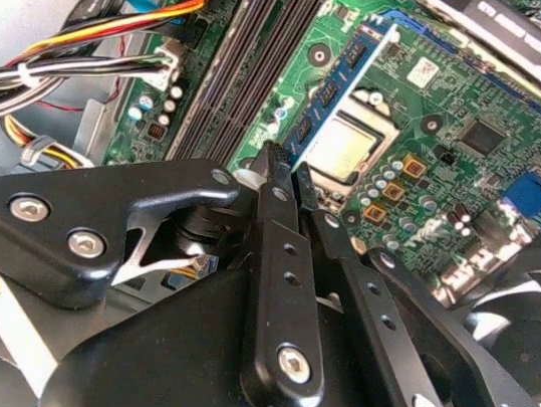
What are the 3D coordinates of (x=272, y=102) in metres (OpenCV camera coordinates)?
(0.001, -0.056, 0.221)

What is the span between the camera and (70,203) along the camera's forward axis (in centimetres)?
7.7

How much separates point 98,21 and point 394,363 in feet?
0.51

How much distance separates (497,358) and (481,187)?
0.334 ft

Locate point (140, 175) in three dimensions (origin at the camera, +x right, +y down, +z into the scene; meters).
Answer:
(-0.032, -0.007, 0.097)

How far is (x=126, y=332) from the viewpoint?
0.210 ft

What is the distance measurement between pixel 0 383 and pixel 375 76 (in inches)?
10.72

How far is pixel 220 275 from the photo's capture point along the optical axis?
0.284 feet

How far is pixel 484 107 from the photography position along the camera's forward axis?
0.723ft

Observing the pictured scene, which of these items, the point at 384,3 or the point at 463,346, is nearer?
the point at 463,346

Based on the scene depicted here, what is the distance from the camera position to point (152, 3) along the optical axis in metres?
0.16

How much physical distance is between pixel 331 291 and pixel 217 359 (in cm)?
4.3

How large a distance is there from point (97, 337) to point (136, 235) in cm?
3.8

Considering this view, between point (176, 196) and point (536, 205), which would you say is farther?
point (536, 205)

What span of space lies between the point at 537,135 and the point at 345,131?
4.28 inches

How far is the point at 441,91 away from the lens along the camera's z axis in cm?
21.6

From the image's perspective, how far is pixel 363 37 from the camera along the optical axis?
147 millimetres

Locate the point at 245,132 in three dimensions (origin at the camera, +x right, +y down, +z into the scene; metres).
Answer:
(-0.015, -0.041, 0.227)

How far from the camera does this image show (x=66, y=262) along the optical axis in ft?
0.22

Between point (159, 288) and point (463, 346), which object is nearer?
point (463, 346)

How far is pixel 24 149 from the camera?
205mm

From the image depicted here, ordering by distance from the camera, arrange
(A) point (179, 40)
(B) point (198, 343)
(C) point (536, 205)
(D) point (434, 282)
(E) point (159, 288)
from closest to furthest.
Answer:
(B) point (198, 343) < (A) point (179, 40) < (C) point (536, 205) < (D) point (434, 282) < (E) point (159, 288)

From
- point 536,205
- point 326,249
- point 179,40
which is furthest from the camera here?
point 536,205
